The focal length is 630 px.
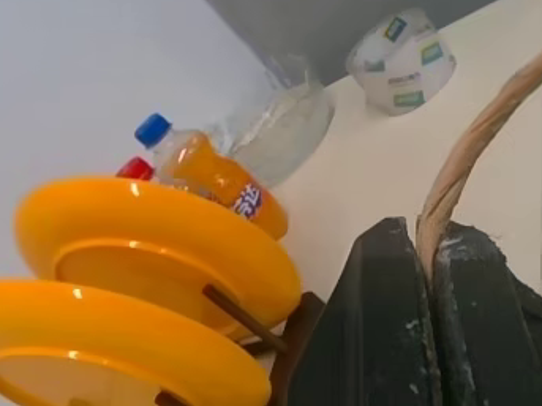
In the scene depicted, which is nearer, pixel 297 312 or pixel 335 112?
pixel 297 312

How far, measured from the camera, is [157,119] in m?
0.532

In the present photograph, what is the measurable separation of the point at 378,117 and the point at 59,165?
30.8cm

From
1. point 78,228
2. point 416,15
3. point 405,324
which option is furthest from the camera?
point 416,15

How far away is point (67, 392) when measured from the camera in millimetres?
385

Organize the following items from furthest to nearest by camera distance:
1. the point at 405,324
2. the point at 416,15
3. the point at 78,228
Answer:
the point at 416,15 → the point at 78,228 → the point at 405,324

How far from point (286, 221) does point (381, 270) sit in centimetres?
50.8

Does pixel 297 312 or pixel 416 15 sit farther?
pixel 416 15

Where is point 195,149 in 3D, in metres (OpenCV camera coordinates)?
(-0.062, -0.045, 0.536)

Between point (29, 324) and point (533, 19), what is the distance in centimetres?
46.1

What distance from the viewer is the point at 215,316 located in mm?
428

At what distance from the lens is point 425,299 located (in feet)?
0.234

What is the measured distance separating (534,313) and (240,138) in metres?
0.639

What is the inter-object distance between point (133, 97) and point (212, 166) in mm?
213

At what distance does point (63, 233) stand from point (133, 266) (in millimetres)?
45

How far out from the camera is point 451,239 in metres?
0.078

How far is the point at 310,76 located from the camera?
2.193ft

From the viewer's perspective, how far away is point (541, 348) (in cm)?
6.3

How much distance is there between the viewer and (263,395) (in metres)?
0.375

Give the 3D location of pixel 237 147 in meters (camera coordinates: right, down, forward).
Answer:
(-0.032, -0.057, 0.645)

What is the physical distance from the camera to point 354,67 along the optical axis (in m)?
0.587

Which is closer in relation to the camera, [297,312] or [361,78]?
[297,312]

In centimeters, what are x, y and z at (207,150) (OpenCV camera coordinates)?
(-5.2, -4.5, 54.4)
